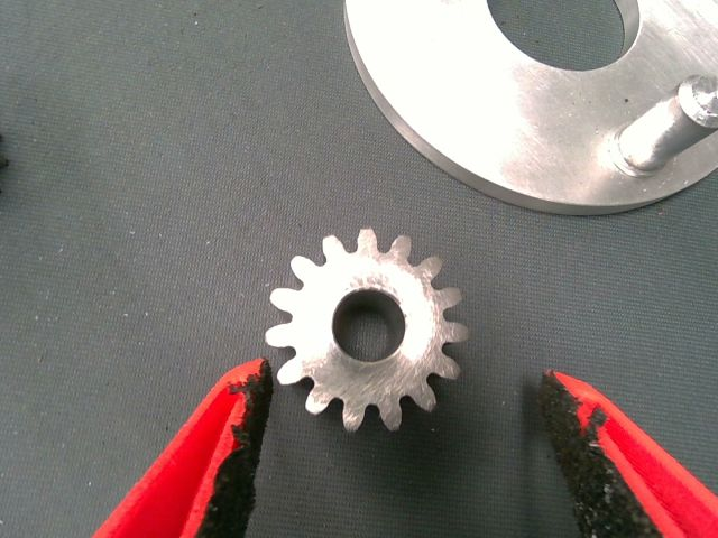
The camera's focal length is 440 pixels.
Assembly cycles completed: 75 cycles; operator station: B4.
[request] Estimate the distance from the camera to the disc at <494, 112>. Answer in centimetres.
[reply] 12.2 centimetres.
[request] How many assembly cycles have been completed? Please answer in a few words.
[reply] 75 cycles.
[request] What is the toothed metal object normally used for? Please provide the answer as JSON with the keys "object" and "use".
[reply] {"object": "gear", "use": "transmitting rotation and torque between mechanical parts"}
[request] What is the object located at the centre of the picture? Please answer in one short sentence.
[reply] It is a small metal gear with a round hole through its middle.
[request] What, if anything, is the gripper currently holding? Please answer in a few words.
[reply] Nothing.
